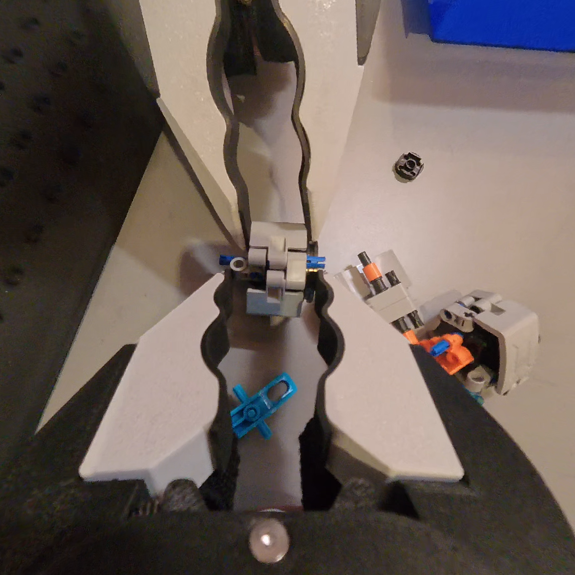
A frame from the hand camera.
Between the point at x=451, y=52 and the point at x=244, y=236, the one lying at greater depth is the point at x=451, y=52.
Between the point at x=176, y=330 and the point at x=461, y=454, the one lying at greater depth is the point at x=176, y=330.
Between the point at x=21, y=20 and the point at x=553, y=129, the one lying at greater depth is the point at x=553, y=129.
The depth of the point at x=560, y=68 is 255 millimeters.
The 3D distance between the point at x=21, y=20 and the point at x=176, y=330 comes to 206 millimeters.
